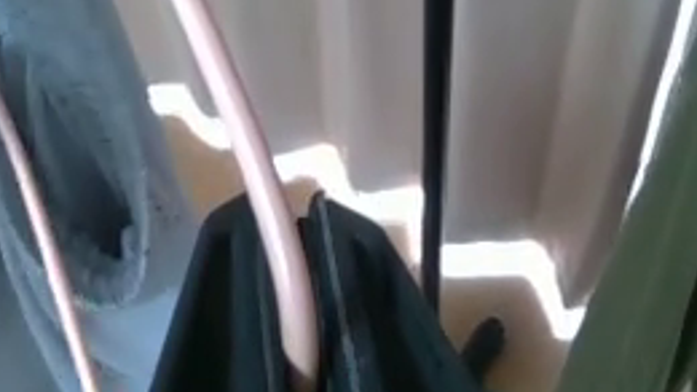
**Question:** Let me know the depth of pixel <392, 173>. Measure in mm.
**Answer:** 1167 millimeters

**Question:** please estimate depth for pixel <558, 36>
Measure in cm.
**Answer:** 92.4 centimeters

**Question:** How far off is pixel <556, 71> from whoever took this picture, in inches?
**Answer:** 37.9 inches

